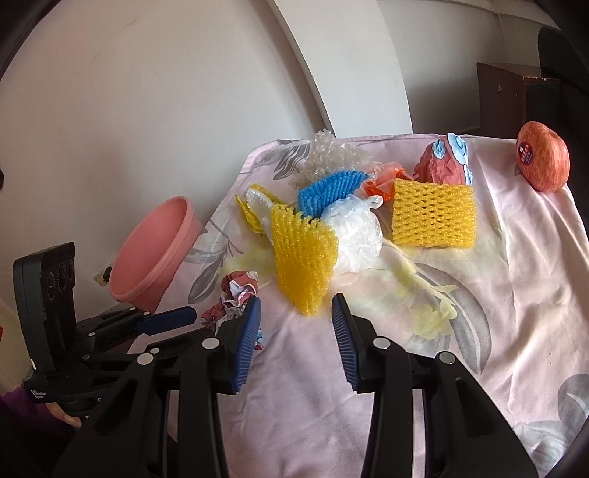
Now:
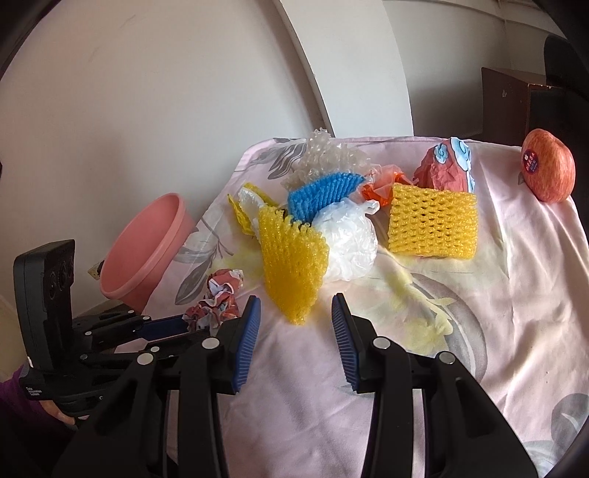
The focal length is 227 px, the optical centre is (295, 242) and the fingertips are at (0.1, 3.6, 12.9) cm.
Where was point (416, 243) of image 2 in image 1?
[419, 234]
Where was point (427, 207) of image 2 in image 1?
[428, 200]
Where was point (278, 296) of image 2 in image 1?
[290, 289]
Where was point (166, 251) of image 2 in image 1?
[176, 253]
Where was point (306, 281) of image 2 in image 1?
[317, 272]
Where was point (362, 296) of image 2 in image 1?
[370, 287]
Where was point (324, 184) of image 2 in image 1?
[331, 181]
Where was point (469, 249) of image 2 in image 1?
[468, 238]
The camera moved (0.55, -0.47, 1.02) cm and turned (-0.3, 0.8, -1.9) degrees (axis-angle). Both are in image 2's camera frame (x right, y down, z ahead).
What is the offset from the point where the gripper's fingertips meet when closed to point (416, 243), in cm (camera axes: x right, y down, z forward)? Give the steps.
In image 1: (419, 234)
Lens distortion: too large to triangulate
Depth by eye ≈ 16.3 cm
Right of the camera ≈ 9.7 cm
Down from the camera ≈ 0.1 cm
Offset = (right, down, depth) - fingertips = (9.7, 0.1, 16.3) - (0.1, 3.6, 12.9) = (9.6, -3.5, 3.4) cm
Is that point where the fingertips would close? no
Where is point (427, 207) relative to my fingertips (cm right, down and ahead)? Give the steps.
In image 1: (428, 200)
Lens distortion: too large to triangulate
Depth by eye ≈ 15.8 cm
Right of the camera ≈ 10.6 cm
Down from the camera ≈ -2.8 cm
Offset = (right, down, depth) - fingertips = (10.6, -2.8, 15.8) - (0.1, 3.6, 12.9) = (10.5, -6.4, 2.9) cm
Is that point where the fingertips would close? no
